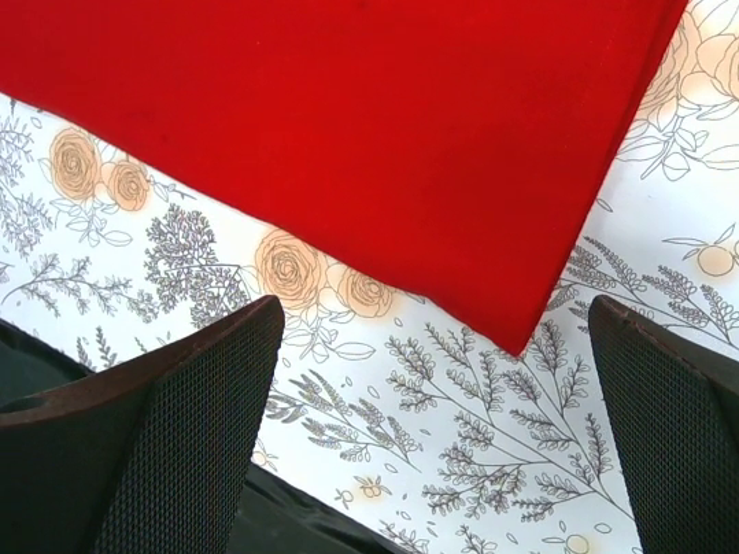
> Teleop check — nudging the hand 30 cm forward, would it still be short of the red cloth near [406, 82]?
nope
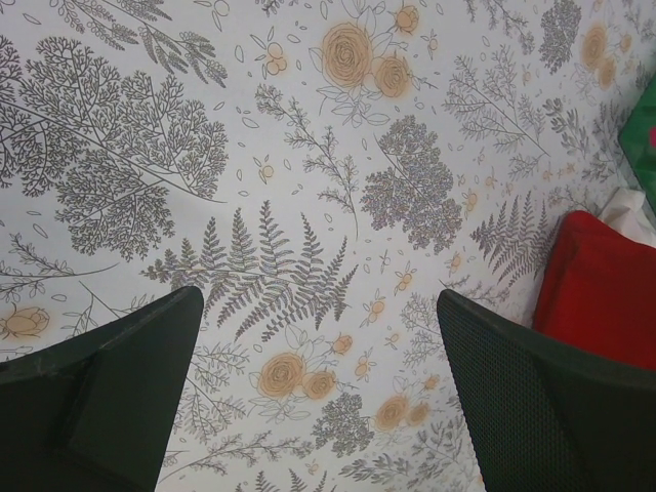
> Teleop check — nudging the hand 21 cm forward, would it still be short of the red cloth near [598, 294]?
nope
